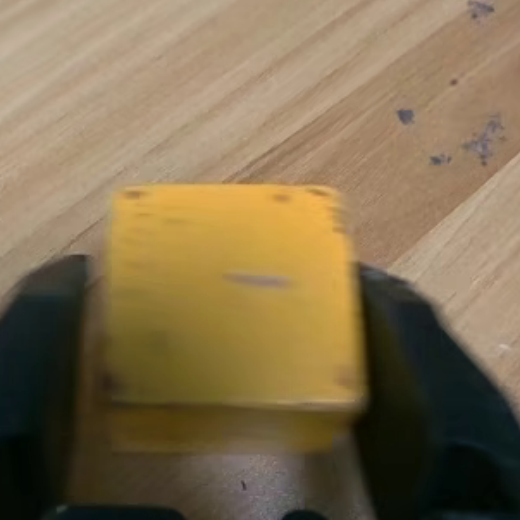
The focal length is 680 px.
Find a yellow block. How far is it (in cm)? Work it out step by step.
Position in the image: (233, 312)
Edge pixels: (105, 317), (360, 317)
Apparent span = 360 − 105 = 255 px
Physical span ≈ 4.0 cm
Distance from the camera = focal length × physical span ÷ apparent span = 680 × 4.0 ÷ 255 = 10.7 cm
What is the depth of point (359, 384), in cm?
10.0
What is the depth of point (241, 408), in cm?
10.2
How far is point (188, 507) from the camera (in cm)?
12.5
